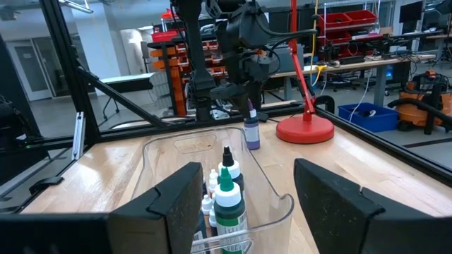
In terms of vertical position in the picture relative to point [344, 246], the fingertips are further up.
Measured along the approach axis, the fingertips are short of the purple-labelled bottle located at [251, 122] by 412 millimetres.
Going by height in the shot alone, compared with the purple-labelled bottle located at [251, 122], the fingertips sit lower.
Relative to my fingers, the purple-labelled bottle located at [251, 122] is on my right.
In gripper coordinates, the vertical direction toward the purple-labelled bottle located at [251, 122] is down.
